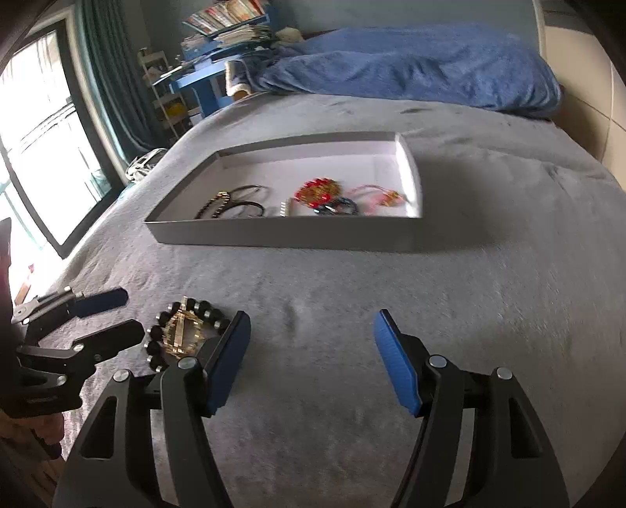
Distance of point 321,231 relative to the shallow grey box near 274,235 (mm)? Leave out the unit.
41
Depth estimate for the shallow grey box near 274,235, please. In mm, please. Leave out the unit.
200
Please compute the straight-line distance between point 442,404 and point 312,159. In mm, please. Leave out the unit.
330
